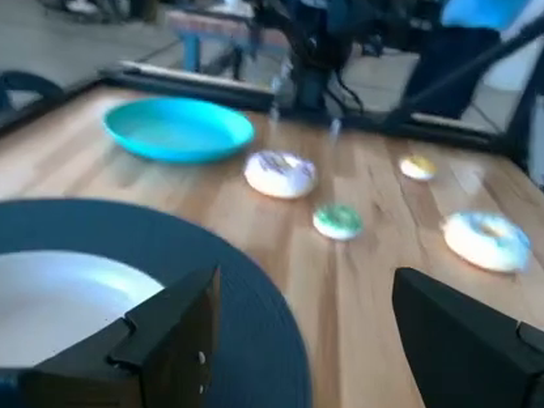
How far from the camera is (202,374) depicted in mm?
91

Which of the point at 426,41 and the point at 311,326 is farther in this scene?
the point at 426,41

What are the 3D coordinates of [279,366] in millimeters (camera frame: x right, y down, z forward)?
(5, 111, 285)

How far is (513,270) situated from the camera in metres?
0.431

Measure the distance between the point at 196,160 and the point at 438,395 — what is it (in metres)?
0.473

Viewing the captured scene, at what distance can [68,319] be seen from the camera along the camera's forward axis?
27.9 cm

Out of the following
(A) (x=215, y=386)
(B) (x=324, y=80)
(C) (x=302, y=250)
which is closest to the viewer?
(A) (x=215, y=386)

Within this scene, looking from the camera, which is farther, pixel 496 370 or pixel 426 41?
pixel 426 41

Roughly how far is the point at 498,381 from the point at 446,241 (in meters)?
0.431

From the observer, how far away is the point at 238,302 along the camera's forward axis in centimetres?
33.2

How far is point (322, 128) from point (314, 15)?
22.0 centimetres

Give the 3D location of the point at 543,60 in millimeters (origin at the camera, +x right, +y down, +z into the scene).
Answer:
(444, -234, 687)

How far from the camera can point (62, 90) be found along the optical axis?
0.648 m

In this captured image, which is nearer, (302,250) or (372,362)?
(372,362)

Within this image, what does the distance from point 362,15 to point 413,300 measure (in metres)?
0.506

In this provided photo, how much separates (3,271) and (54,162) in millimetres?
245

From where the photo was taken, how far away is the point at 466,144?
29.90 inches

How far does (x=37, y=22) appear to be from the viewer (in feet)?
15.914

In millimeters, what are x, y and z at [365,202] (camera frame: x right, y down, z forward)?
(115, -2, 522)

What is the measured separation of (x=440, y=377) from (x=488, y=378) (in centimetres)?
1.7

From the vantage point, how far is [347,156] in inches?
25.33

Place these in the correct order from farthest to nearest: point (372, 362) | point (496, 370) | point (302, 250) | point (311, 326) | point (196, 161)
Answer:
point (196, 161)
point (302, 250)
point (311, 326)
point (372, 362)
point (496, 370)

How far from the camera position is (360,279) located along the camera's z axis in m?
0.386
